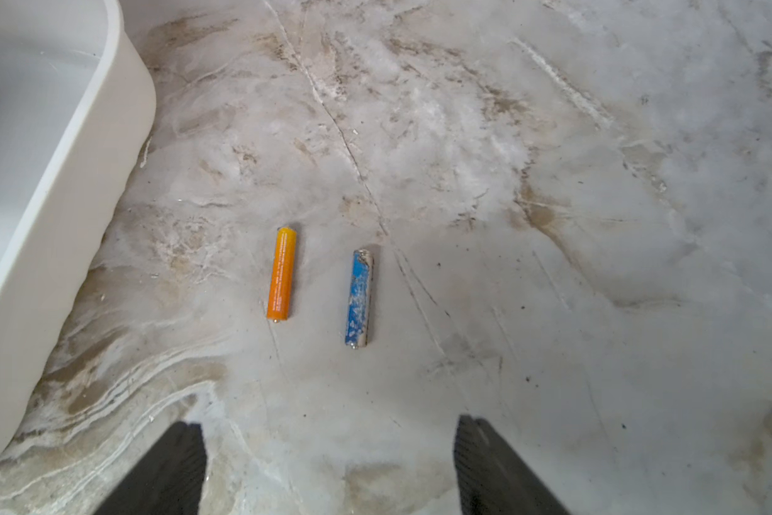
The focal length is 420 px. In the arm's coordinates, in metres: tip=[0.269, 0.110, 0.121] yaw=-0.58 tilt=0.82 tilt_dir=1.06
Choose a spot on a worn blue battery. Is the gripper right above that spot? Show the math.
Worn blue battery: at (362, 259)
Where the gripper would land: (352, 403)
Offset right in the picture ≈ 0.006 m
Offset up in the picture ≈ 0.062 m
Picture right, in the arm's axes = (cos(yaw), sin(yaw)) = (cos(-0.58), sin(-0.58)) = (0.836, -0.548)
Picture up, in the arm's axes = (-sin(yaw), cos(yaw)) = (0.548, 0.836)
Move = offset right × picture right + offset up × picture up = 0.006 × (0.836, -0.548) + 0.062 × (0.548, 0.836) = (0.039, 0.049) m
New position = tip + move = (0.269, 0.110) + (0.039, 0.049) = (0.308, 0.159) m
Distance to move = √(0.039² + 0.049²) = 0.063 m
Lined up (within 0.02 m)? 0.063 ≥ 0.02, so no
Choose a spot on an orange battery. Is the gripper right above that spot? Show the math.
Orange battery: at (287, 238)
Where the gripper would land: (352, 403)
Offset right in the picture ≈ -0.030 m
Offset up in the picture ≈ 0.072 m
Picture right, in the arm's axes = (cos(yaw), sin(yaw)) = (cos(-0.58), sin(-0.58)) = (0.836, -0.548)
Picture up, in the arm's axes = (-sin(yaw), cos(yaw)) = (0.548, 0.836)
Move = offset right × picture right + offset up × picture up = -0.030 × (0.836, -0.548) + 0.072 × (0.548, 0.836) = (0.014, 0.077) m
New position = tip + move = (0.269, 0.110) + (0.014, 0.077) = (0.283, 0.187) m
Distance to move = √(0.014² + 0.077²) = 0.078 m
Lined up (within 0.02 m)? 0.078 ≥ 0.02, so no
